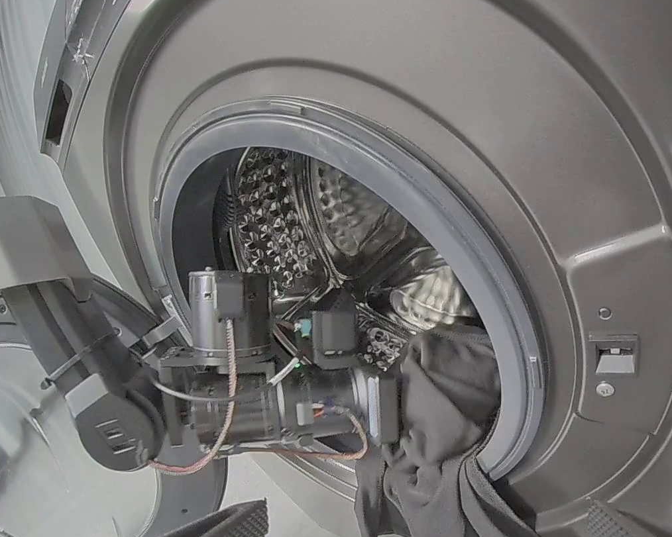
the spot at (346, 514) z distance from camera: 40.8 cm
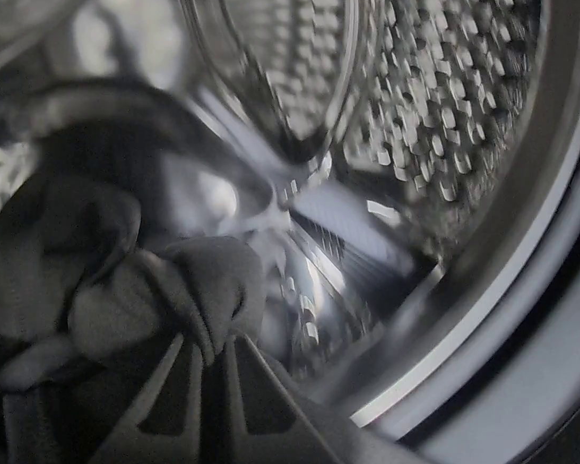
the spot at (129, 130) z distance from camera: 18.4 cm
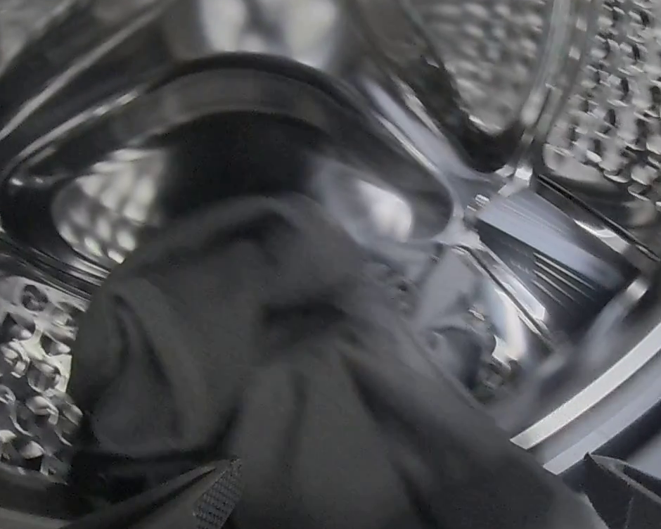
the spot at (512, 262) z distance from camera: 25.7 cm
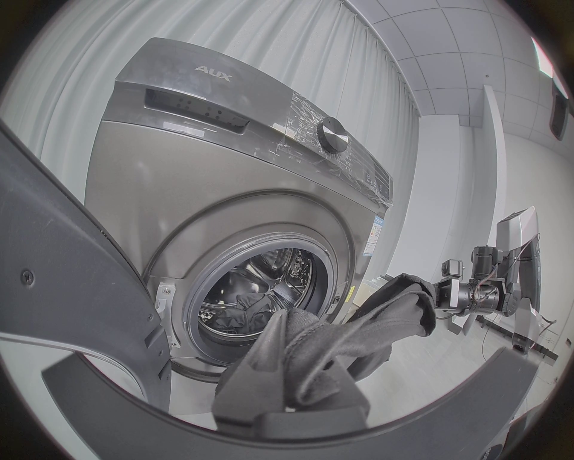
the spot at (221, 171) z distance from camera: 16.2 cm
